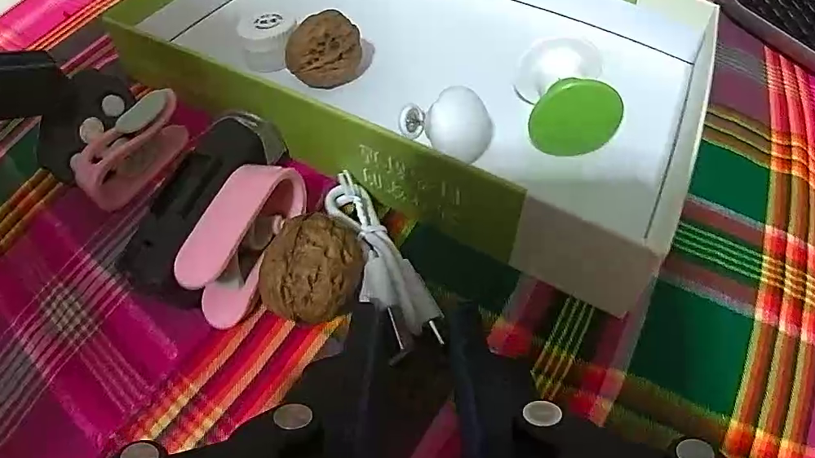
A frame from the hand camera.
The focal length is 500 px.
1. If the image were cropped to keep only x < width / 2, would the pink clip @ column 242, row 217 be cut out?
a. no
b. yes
a.
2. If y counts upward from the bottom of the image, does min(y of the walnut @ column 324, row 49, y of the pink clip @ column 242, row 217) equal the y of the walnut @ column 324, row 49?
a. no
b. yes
a.
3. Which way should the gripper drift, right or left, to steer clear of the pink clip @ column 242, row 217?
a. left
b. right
b.
